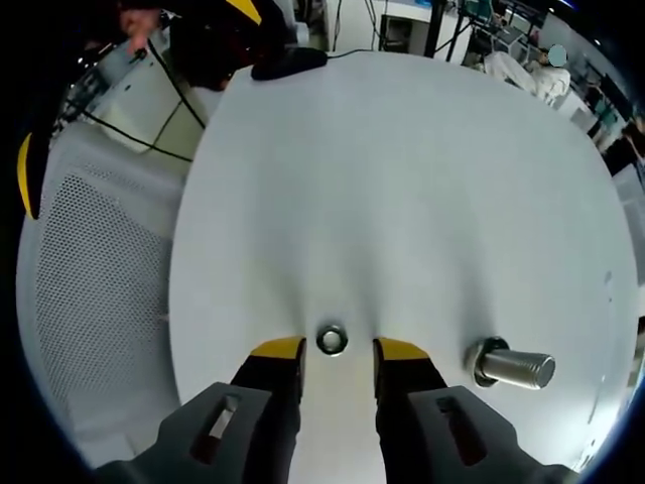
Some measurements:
Grasp planning: width of the small metal washer? Give it in millimetres. Tell me briefly.
Maybe 18 mm.
Which of these is closer to the viewer: the white table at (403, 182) or the small metal washer? Tell me briefly.
Looks like the small metal washer.
Please compute the straight-line distance between the small metal washer at (332, 340) and the white table. Give it in millimetres. Tell me briefly.
Just about 123 mm.
